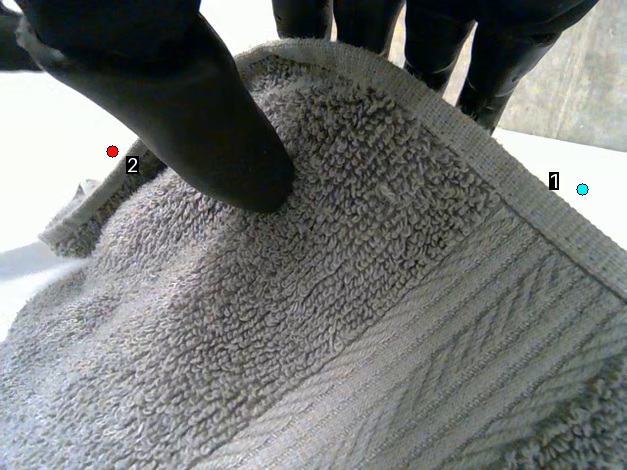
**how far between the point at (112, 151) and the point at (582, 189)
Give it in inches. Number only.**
23.5

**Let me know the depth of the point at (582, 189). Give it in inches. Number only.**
17.4

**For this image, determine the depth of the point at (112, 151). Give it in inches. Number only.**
20.7

